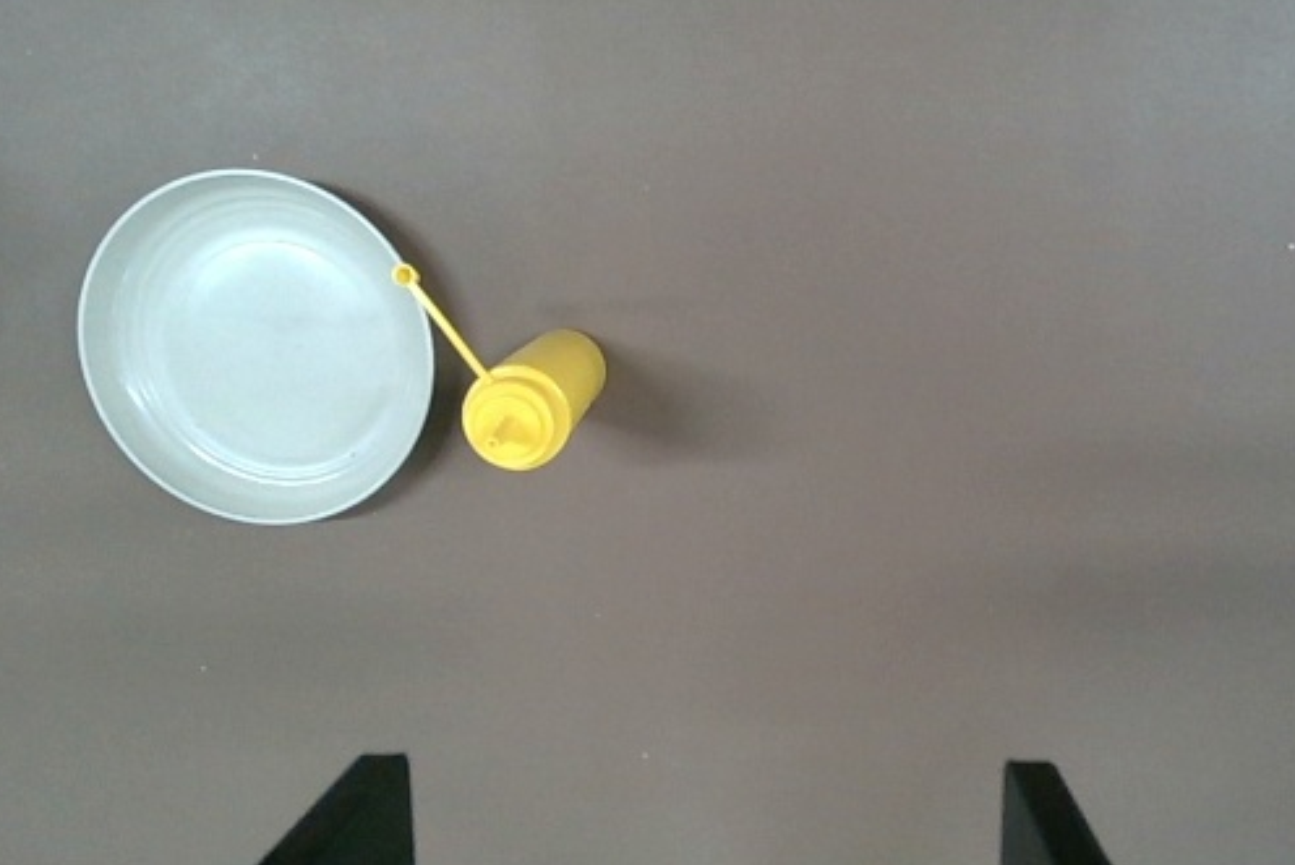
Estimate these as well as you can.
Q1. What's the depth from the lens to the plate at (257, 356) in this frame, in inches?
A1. 22.7 in.

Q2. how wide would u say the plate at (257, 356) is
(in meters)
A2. 0.196 m.

